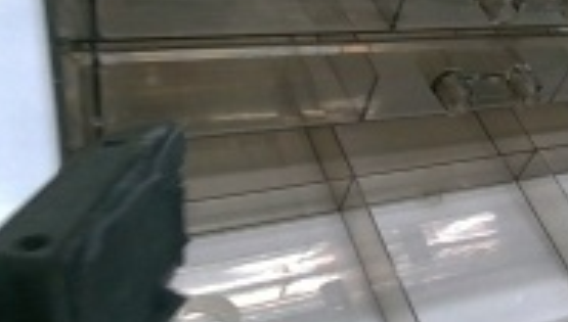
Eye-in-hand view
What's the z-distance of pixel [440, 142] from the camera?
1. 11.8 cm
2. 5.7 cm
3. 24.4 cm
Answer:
3
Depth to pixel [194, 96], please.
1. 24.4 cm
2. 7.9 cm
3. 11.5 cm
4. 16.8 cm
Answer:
4
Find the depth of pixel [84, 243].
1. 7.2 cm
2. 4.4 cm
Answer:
1
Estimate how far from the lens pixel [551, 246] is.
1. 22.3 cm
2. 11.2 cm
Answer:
1
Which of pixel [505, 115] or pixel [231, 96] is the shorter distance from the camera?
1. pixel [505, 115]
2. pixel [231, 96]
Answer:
2
